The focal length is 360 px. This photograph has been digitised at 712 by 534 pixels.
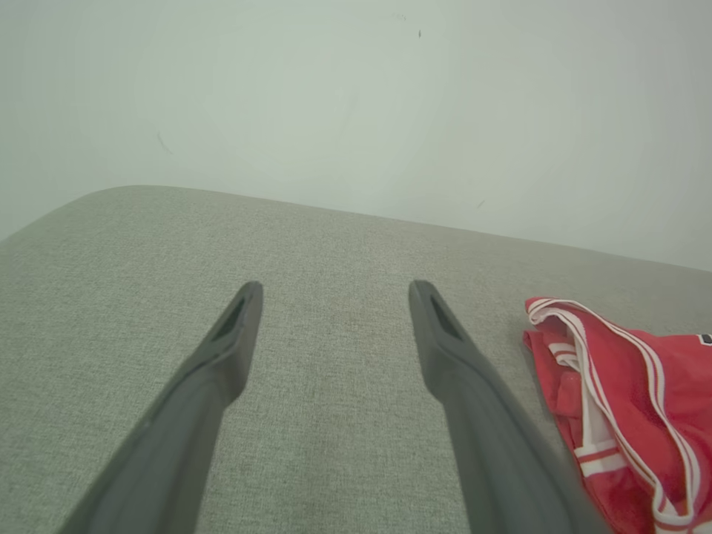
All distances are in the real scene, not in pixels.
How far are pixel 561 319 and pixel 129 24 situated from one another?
66.3 centimetres

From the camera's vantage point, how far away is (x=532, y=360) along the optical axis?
0.917 ft

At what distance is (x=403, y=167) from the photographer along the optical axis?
635 mm

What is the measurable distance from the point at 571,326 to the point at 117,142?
2.231ft

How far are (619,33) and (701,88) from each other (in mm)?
183

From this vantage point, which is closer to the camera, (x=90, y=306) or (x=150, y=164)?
(x=90, y=306)

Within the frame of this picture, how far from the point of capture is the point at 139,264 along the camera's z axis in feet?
0.97

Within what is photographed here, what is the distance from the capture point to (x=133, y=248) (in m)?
0.32

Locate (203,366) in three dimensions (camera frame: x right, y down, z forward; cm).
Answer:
(-3.2, 2.1, 7.4)

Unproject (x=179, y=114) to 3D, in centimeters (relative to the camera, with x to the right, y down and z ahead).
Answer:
(-28.3, -24.5, 56.6)

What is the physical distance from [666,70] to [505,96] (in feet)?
0.85

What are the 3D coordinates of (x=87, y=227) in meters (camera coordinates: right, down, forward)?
(-0.272, -0.041, 0.345)

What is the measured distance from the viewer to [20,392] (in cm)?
18.6

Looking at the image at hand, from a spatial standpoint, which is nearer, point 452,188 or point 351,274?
point 351,274

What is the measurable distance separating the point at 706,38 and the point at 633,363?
2.107 feet

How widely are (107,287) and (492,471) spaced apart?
30.0 cm

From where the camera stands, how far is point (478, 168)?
64.6 centimetres

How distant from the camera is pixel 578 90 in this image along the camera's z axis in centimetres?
59.8

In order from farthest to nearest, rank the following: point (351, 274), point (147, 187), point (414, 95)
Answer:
1. point (414, 95)
2. point (147, 187)
3. point (351, 274)

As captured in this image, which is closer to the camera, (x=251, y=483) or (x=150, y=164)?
(x=251, y=483)

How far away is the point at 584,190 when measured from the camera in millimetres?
676

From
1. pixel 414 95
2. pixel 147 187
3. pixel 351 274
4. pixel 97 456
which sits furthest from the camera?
pixel 414 95

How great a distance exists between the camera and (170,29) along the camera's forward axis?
1.686 feet
